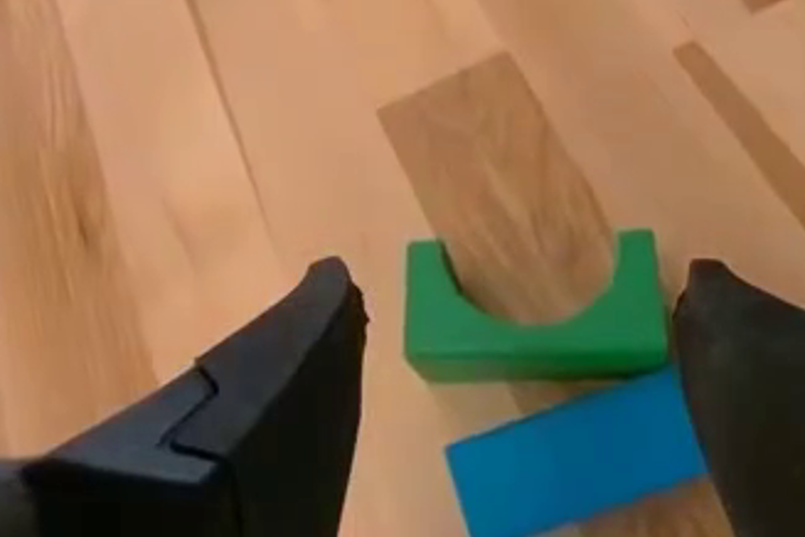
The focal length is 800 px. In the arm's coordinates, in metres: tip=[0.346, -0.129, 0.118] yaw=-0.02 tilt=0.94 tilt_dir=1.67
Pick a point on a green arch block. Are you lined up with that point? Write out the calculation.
Green arch block: pixel (466, 346)
Where the gripper would land if lowered straight down: (554, 457)
Error right in the picture ≈ -0.017 m
Error up in the picture ≈ 0.022 m
Picture right, in the arm's axes = (cos(yaw), sin(yaw)) = (cos(-0.02), sin(-0.02)) = (1.000, -0.020)
Picture up, in the arm's axes = (-sin(yaw), cos(yaw)) = (0.020, 1.000)
Move = error right × picture right + error up × picture up = -0.017 × (1.000, -0.020) + 0.022 × (0.020, 1.000) = (-0.017, 0.022) m
Target = tip + move = (0.346, -0.129) + (-0.017, 0.022) = (0.329, -0.107) m
Length of the move = √((-0.017)² + 0.022²) = 0.028 m
Lined up (within 0.02 m)? 0.028 ≥ 0.02, so no
